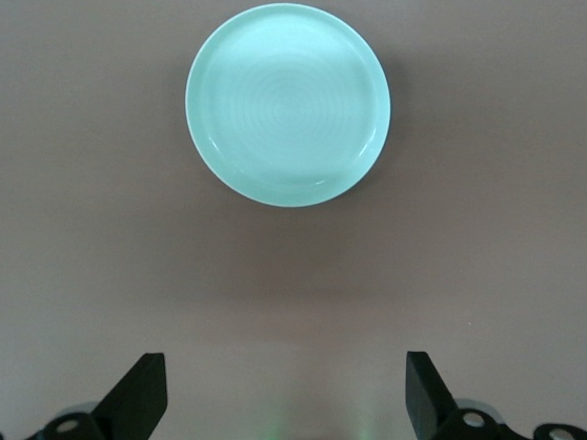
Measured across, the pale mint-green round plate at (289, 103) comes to 18.7 centimeters.
